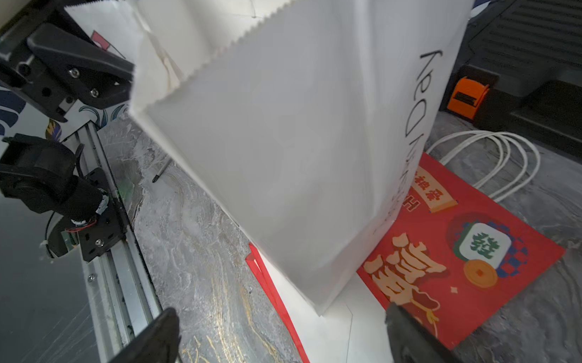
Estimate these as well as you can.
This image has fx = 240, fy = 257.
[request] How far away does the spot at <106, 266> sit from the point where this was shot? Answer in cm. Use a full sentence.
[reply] From the lens, the spot at <106, 266> is about 37.3 centimetres away.
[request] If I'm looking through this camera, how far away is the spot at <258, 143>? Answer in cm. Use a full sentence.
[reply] Seen from the camera, the spot at <258, 143> lies at a depth of 7.5 centimetres.
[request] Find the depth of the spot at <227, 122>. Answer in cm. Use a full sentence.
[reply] The distance from the camera to the spot at <227, 122> is 6.4 centimetres.
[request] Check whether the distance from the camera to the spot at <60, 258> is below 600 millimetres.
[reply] Yes
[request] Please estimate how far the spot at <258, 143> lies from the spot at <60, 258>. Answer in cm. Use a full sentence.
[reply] Measured in 3D, the distance from the spot at <258, 143> to the spot at <60, 258> is 52.8 centimetres.
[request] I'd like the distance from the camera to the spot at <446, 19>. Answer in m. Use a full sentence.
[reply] The estimated depth of the spot at <446, 19> from the camera is 0.108 metres.
